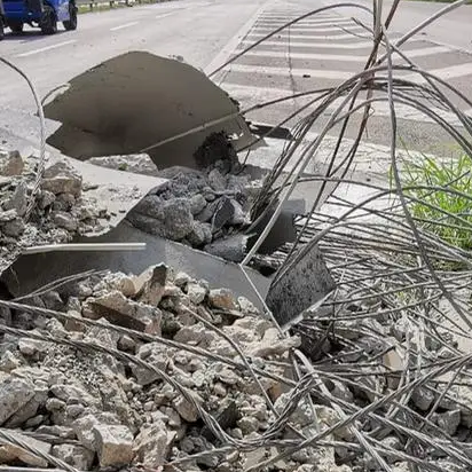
From the viewpoint of this photo, the crushed concrete slab at (142, 110) is 418 cm away.
